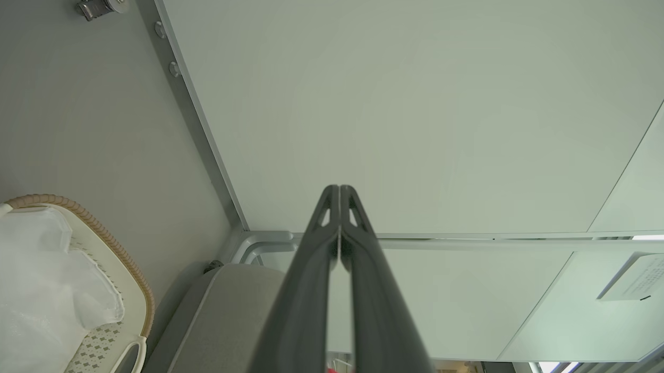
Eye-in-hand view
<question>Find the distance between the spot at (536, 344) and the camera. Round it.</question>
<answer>124 centimetres</answer>
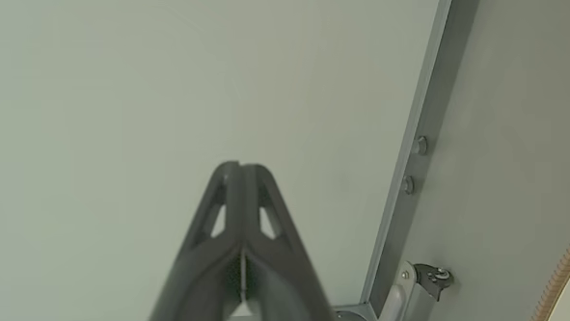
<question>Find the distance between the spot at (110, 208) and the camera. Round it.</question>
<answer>79 centimetres</answer>
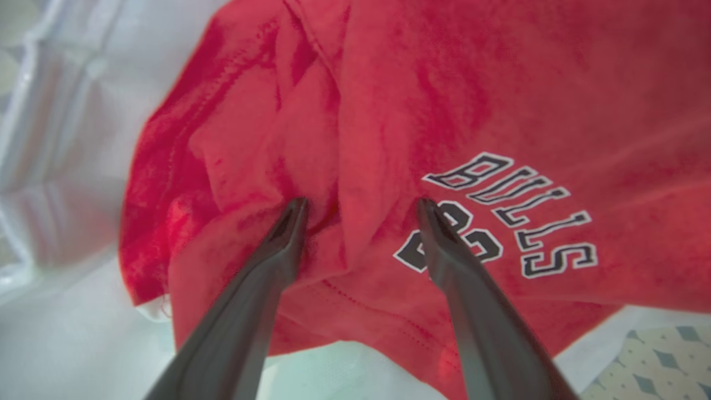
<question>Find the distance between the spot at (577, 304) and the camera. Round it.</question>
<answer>10 centimetres</answer>
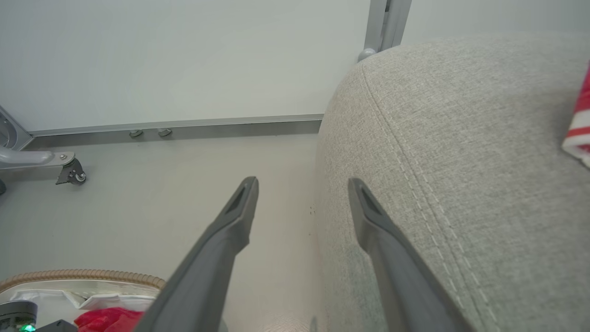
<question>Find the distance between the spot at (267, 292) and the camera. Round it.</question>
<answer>38 centimetres</answer>
